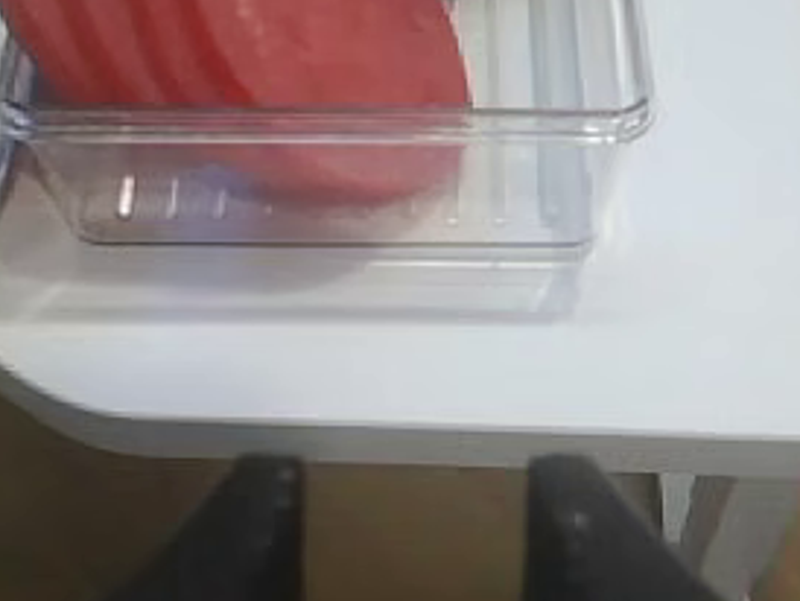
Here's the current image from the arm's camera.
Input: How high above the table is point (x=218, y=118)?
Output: 48 millimetres.
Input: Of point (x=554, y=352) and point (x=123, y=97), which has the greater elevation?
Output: Point (x=123, y=97).
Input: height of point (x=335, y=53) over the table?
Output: 33 millimetres.
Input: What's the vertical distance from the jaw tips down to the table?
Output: 149 millimetres.
